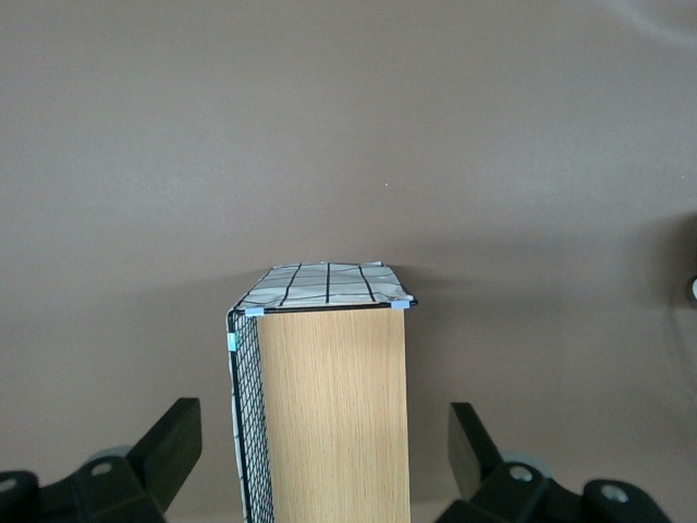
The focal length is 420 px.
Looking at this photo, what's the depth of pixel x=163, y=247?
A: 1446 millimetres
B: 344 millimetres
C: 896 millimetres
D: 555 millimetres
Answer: D
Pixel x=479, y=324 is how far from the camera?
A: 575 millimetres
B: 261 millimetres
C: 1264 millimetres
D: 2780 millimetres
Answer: A
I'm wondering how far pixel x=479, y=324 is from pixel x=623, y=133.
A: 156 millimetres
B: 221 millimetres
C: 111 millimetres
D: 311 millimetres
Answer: D
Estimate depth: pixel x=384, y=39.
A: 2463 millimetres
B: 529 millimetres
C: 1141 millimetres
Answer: B
